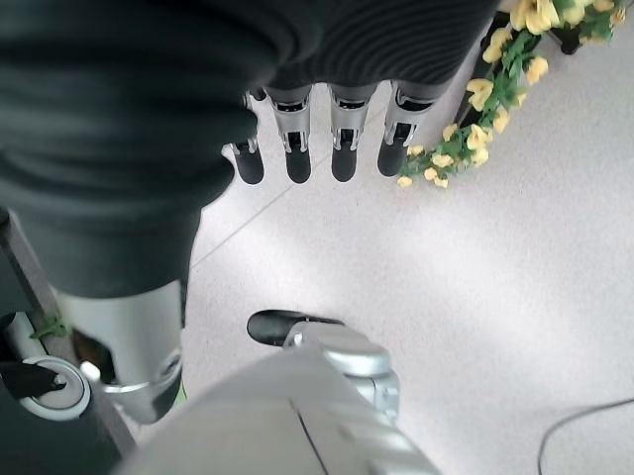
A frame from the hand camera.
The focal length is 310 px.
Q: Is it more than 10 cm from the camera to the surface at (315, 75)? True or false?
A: false
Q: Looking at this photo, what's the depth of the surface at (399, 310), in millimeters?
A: approx. 602 mm
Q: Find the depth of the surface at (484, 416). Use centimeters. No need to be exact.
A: approx. 55 cm
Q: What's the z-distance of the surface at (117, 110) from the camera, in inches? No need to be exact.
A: approx. 2 in
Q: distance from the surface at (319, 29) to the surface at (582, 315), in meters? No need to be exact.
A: approx. 0.71 m
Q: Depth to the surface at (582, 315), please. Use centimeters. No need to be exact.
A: approx. 55 cm
